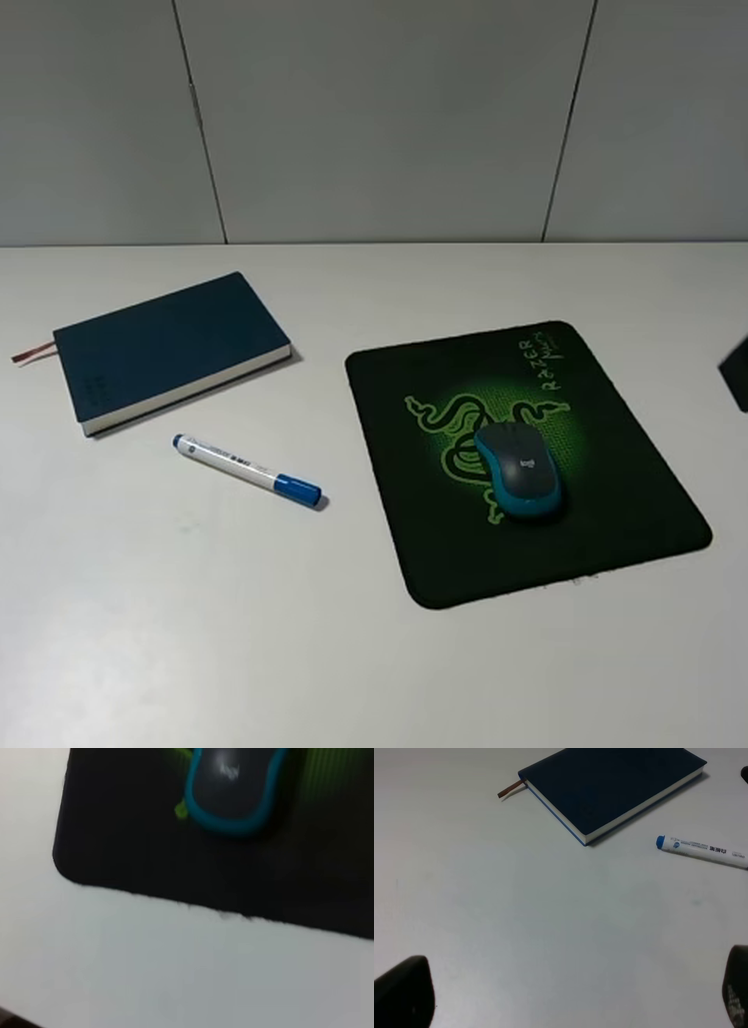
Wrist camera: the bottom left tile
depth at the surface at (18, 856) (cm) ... 40.3
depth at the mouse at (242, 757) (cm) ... 34.1
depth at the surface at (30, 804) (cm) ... 40.3
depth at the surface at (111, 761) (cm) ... 39.3
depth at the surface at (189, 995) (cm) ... 38.0
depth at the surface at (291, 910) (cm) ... 37.0
